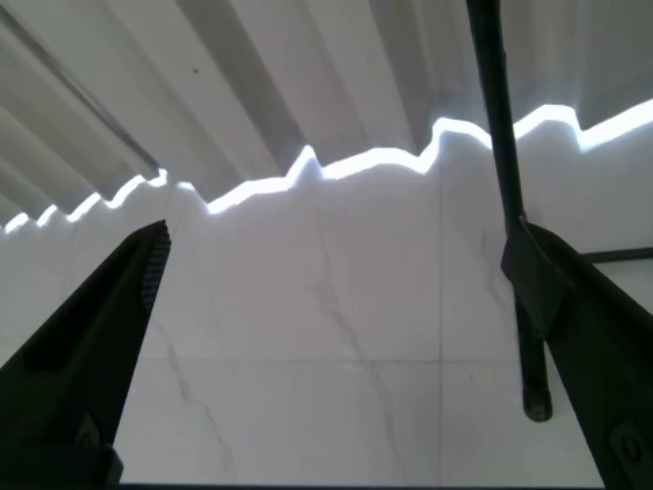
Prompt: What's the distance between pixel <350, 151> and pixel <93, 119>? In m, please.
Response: Pixel <93, 119> lies at a distance from pixel <350, 151> of about 0.761 metres.

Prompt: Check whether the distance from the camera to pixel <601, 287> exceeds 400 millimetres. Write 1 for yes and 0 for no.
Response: 0

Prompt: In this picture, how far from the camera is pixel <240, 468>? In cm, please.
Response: In this image, the depth of pixel <240, 468> is roughly 82.0 centimetres.

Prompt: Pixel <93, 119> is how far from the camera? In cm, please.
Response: The distance between the lens and pixel <93, 119> is 124.2 centimetres.

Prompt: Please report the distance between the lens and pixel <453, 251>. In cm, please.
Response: Measured from the camera, pixel <453, 251> is 90.3 centimetres away.

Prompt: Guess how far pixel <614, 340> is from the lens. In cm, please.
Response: The range from the camera to pixel <614, 340> is 14.1 centimetres.

